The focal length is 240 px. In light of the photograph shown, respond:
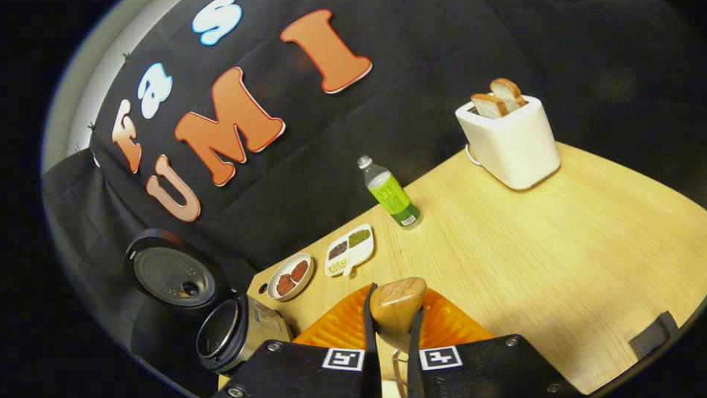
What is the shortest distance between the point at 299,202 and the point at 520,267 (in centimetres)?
68.2

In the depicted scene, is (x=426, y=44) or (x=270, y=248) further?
(x=270, y=248)

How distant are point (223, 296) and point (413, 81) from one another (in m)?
0.79

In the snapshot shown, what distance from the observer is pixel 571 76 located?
36.3 centimetres

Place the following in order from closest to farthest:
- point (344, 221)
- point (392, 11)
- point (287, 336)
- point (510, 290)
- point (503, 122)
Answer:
point (510, 290), point (503, 122), point (287, 336), point (392, 11), point (344, 221)

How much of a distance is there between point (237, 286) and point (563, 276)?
53.74 inches

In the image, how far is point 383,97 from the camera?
60.1 cm

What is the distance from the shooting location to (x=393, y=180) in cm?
48.0

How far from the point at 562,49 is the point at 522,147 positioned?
471 millimetres

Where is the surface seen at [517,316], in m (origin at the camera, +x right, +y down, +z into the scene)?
(0.192, 0.174, 0.206)

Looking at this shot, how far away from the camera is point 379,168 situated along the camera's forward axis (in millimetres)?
477

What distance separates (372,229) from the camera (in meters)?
0.65

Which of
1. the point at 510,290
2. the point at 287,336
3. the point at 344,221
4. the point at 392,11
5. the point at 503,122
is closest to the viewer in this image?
the point at 510,290

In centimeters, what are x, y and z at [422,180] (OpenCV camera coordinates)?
(20.4, -6.2, 68.2)

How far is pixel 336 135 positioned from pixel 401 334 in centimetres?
63.5

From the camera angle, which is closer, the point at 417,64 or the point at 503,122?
the point at 503,122

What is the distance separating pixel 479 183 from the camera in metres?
0.47

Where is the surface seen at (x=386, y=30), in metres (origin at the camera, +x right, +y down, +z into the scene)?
(0.071, -0.528, 0.493)

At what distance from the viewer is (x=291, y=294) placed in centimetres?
60.3

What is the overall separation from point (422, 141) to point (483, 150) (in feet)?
0.93

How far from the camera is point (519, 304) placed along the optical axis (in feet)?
0.72

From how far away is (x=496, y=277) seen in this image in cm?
27.7

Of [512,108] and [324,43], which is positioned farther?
[324,43]
